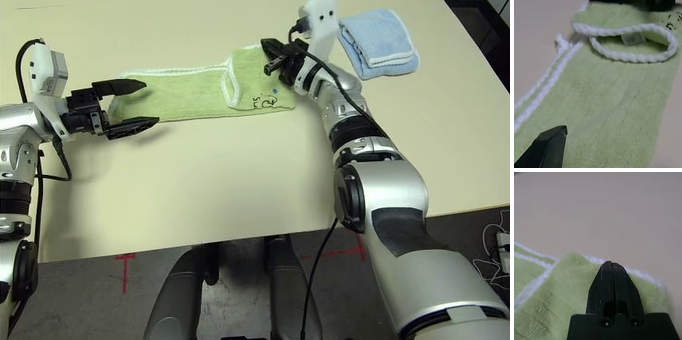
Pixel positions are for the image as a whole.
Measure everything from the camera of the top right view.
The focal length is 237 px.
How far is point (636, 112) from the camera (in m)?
0.198
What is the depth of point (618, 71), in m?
0.234
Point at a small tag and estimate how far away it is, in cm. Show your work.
Location: (631, 39)
Edge pixels: (622, 41), (644, 37)
Apparent size = sqrt((644 - 622)^2 + (41 - 37)^2) = 22 px
True size: about 2.4 cm
Distance = focal length * true size / apparent size = 237 * 2.4 / 22 = 25.9 cm
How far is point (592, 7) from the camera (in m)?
0.301
